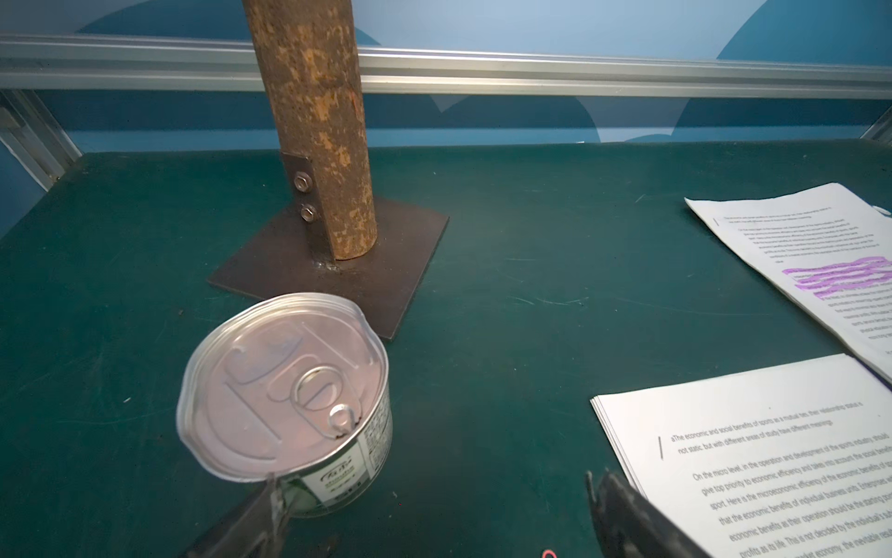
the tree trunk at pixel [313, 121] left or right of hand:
left
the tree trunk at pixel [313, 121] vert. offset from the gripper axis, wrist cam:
9 centimeters up
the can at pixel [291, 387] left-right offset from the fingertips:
6 centimeters left
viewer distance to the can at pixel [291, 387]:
12 centimeters
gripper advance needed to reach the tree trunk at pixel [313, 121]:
13 centimeters
